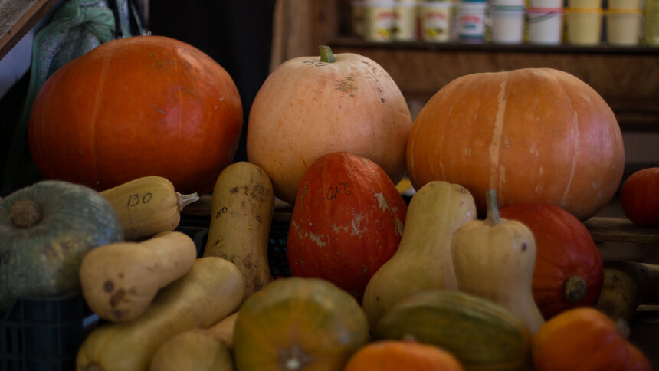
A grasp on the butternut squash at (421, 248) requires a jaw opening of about 0.3 feet.
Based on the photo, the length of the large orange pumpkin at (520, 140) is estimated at 1.1 feet.
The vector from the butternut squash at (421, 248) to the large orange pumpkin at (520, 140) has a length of 0.9 feet.
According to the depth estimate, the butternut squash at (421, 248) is 4.3 feet from the camera.
